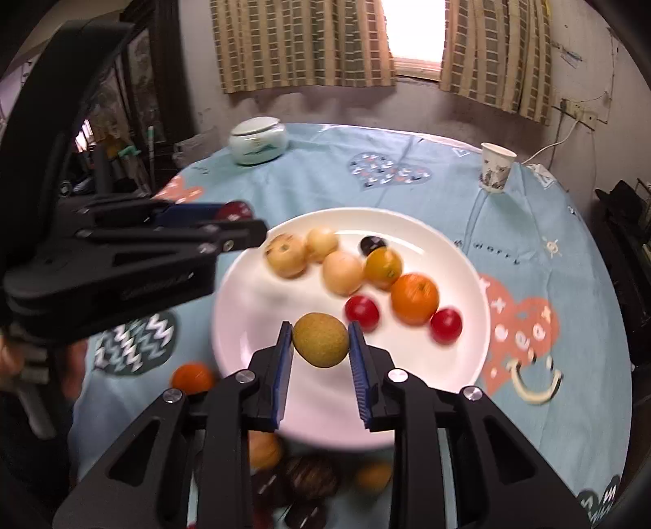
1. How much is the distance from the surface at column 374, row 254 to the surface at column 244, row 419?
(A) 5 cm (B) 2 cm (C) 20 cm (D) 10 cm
(C)
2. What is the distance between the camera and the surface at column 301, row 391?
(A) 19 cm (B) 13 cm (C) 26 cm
(A)
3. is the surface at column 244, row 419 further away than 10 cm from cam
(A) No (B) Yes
(A)
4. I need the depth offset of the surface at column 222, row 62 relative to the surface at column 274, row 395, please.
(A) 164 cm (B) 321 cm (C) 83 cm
(C)
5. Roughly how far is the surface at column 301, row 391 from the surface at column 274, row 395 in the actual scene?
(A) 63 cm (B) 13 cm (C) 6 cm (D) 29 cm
(B)
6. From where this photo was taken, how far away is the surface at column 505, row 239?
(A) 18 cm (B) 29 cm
(B)
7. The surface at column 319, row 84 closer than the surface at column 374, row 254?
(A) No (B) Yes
(A)
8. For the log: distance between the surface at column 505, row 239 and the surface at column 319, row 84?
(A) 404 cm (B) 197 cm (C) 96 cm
(C)
